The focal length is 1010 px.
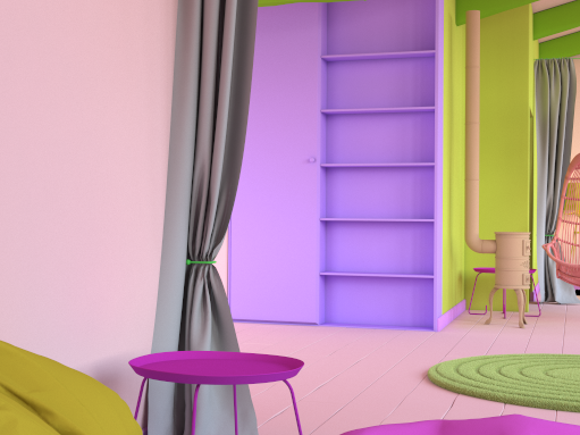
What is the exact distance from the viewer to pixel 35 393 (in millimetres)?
2250

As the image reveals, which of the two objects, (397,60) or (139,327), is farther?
(397,60)

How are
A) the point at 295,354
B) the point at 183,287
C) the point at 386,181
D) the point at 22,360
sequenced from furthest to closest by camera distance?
the point at 386,181
the point at 295,354
the point at 183,287
the point at 22,360

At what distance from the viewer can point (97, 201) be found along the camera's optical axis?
3.53 m

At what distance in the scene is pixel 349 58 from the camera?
29.0ft

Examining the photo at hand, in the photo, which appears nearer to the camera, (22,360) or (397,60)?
(22,360)

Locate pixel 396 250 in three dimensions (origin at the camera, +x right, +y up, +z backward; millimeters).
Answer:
(918, -284, -8846)

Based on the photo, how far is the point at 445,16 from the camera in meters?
8.94

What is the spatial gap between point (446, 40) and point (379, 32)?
24.3 inches

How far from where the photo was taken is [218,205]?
4278 mm

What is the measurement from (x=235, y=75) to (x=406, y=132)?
4.69m

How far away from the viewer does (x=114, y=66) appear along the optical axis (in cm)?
366

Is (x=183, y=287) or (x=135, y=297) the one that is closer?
(x=135, y=297)

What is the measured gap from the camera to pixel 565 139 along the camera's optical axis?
1176cm

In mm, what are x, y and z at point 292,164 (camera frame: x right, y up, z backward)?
(17, 467, -8832)

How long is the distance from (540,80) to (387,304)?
4.28 metres

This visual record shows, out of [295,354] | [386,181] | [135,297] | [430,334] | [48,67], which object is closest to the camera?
[48,67]

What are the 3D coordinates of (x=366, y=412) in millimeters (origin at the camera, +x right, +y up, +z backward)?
(365, -947, -4952)

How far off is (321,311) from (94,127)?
5592 millimetres

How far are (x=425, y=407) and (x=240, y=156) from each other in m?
1.75

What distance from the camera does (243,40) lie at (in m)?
4.28

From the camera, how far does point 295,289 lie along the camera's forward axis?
882 cm

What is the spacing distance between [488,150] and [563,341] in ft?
9.83
